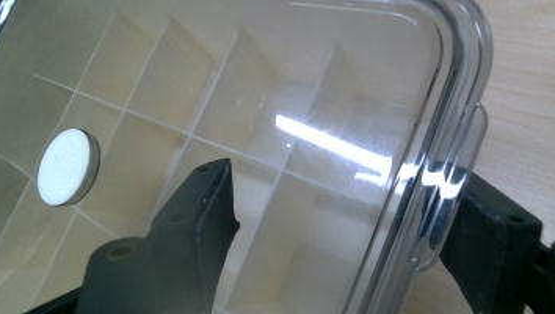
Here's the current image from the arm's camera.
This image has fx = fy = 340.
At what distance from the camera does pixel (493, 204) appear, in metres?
0.071 metres
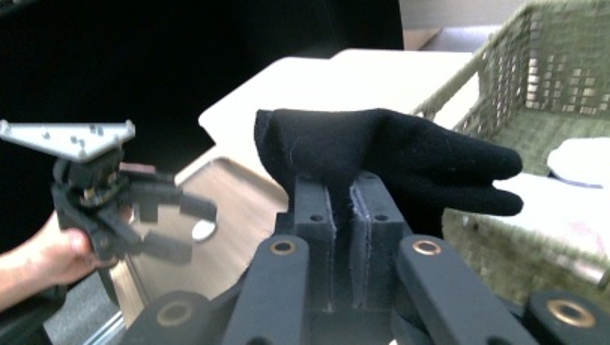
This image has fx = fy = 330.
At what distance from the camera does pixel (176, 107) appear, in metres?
1.328 metres
